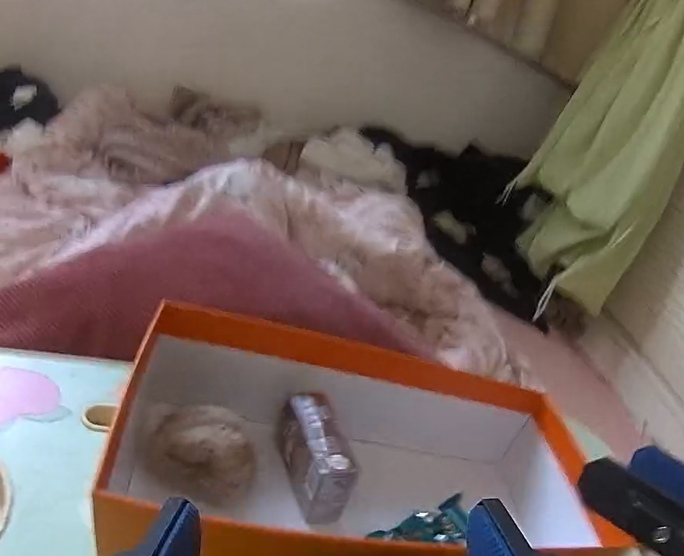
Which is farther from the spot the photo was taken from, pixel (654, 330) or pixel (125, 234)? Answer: Pixel (654, 330).
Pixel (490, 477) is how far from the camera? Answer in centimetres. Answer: ~27.9 cm.
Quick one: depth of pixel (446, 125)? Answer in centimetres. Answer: ~130.8 cm.
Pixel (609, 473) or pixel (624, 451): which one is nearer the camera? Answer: Pixel (609, 473).
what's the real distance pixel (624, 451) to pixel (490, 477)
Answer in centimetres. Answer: ~62.2 cm.
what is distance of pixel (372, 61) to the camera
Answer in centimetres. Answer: ~119.8 cm.
